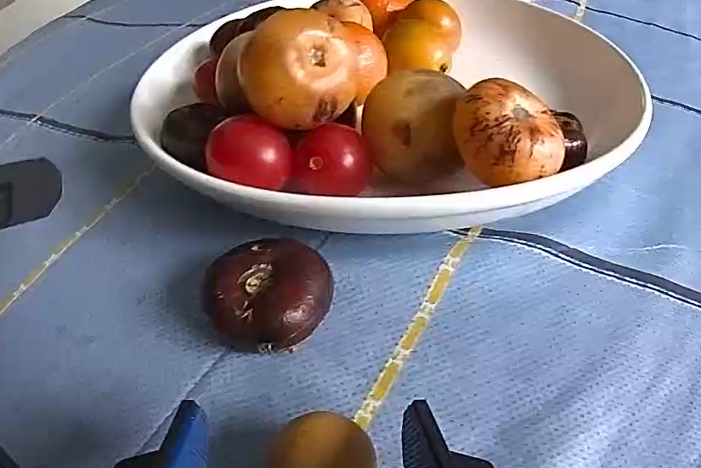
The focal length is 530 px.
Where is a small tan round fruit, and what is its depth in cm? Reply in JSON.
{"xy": [319, 464], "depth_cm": 12.0}
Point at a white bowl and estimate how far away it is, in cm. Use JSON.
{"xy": [574, 68], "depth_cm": 24.8}
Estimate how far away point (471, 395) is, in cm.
14.9
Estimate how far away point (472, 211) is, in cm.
15.3
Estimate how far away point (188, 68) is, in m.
0.282
